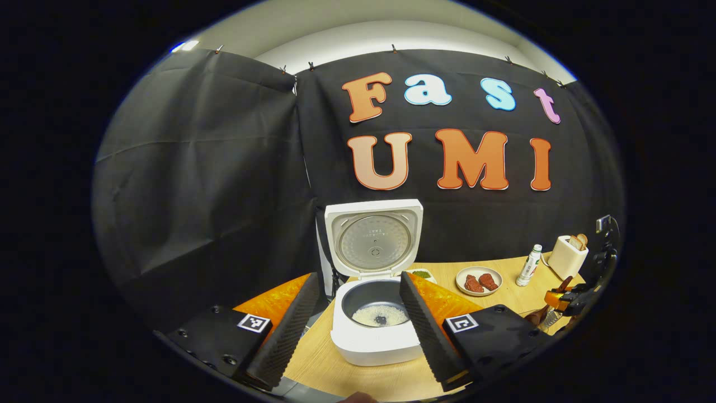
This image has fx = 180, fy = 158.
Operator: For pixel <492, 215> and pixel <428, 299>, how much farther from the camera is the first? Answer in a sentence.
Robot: The additional distance from the camera to pixel <492, 215>, beyond pixel <428, 299>, is 563 mm.
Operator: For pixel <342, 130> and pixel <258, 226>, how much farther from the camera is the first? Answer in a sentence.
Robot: The additional distance from the camera to pixel <342, 130>, beyond pixel <258, 226>, is 220 mm.
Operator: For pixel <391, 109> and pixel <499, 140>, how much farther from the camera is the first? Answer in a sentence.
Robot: The additional distance from the camera to pixel <391, 109>, beyond pixel <499, 140>, is 195 mm.
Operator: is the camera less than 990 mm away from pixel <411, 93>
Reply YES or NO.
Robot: YES.
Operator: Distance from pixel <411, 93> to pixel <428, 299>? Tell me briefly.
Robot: The distance from pixel <428, 299> to pixel <411, 93> is 926 mm.
